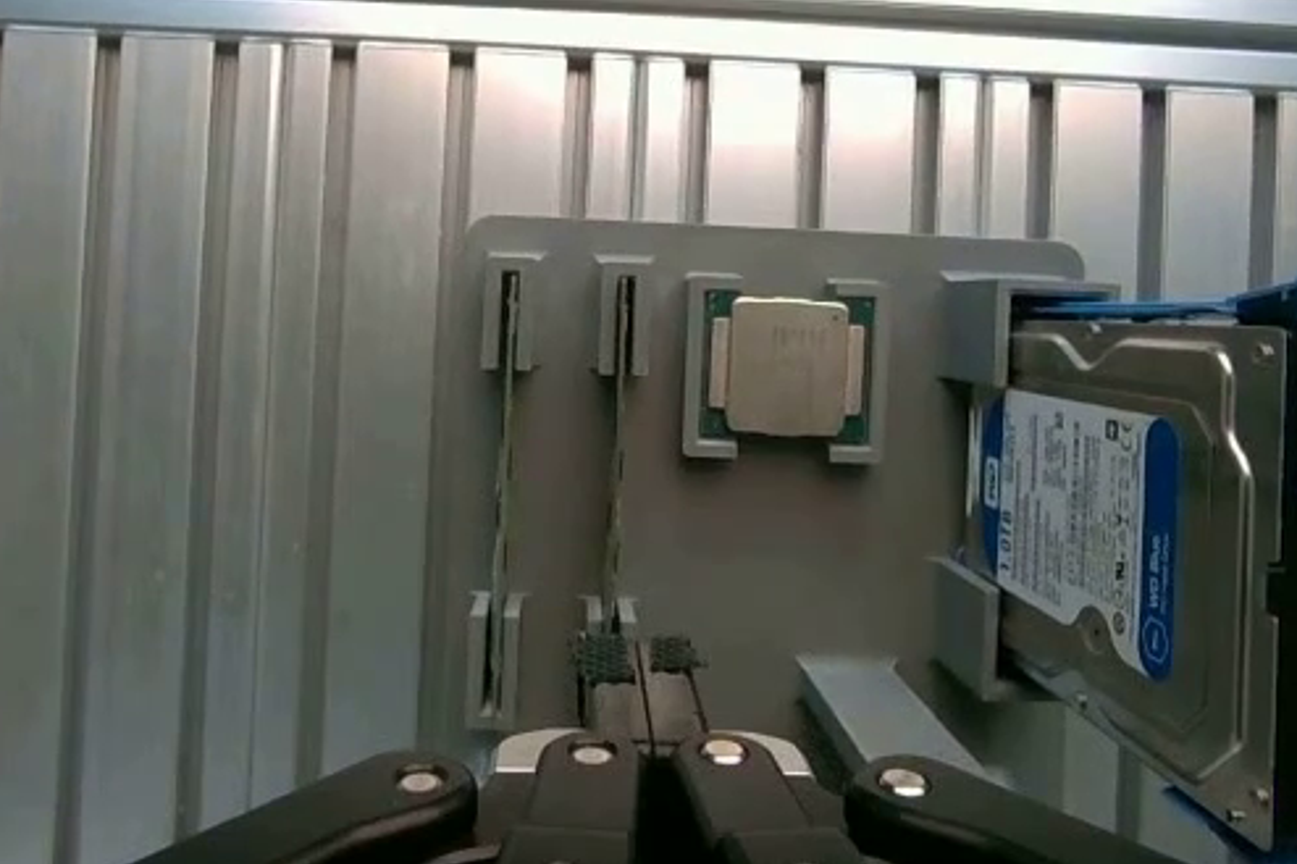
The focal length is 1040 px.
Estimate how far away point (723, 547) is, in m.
0.339
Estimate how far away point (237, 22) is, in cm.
34.7
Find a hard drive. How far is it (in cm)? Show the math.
Pixel: (1138, 513)
Endpoints: (1171, 781), (1180, 324)
Size in pixels = √((1180 - 1171)² + (781 - 324)²) = 457 px
Physical size ≈ 10.0 cm
Distance = focal length · physical size / size in pixels = 1040 · 10.0 / 457 = 22.8 cm
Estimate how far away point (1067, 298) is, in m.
0.307
